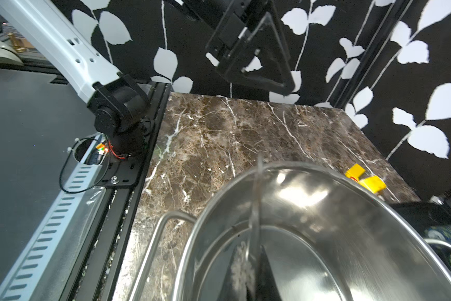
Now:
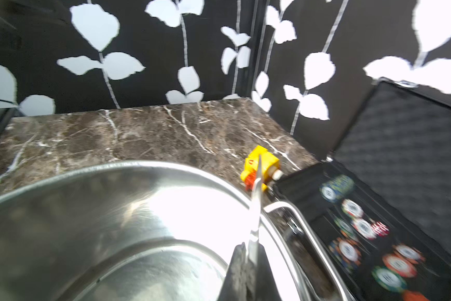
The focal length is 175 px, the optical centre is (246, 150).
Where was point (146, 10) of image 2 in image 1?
[282, 18]
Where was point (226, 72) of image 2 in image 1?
[327, 81]
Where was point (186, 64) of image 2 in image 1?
[295, 68]
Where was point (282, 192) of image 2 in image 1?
hidden
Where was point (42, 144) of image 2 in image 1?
[190, 117]
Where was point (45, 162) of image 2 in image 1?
[194, 132]
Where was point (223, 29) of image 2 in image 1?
[341, 40]
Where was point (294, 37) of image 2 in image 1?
[426, 60]
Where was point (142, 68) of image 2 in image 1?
[260, 67]
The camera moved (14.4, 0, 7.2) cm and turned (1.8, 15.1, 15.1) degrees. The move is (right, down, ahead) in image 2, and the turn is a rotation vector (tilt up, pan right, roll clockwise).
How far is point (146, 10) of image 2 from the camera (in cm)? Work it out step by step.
Match in image 1: (282, 18)
Lens distortion: small, but non-square pixels can throw off triangulation
Estimated depth: about 49.1 cm
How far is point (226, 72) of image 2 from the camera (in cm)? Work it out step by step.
Match in image 1: (327, 81)
Lens distortion: small, but non-square pixels can throw off triangulation
Estimated depth: about 71.6 cm
